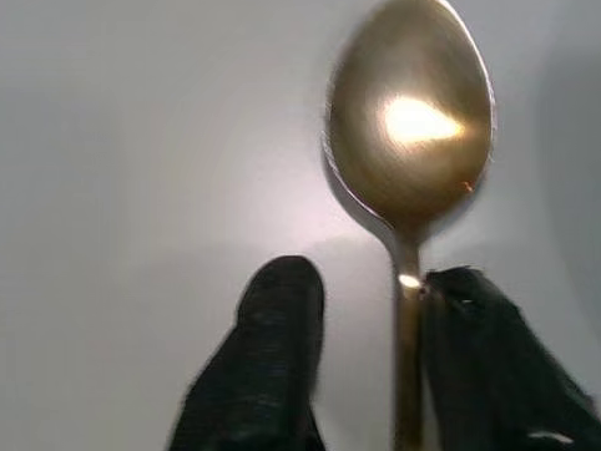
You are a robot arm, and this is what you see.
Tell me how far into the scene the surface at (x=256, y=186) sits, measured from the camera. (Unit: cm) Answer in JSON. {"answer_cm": 11.8}
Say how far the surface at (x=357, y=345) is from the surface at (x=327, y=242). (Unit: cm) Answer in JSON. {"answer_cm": 2.2}
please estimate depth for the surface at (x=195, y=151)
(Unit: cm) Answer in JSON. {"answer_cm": 12.2}
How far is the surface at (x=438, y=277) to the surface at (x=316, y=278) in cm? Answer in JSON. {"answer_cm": 2.4}
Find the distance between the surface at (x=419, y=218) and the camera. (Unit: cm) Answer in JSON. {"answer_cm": 10.6}
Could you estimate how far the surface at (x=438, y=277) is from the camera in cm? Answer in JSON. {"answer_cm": 9.6}
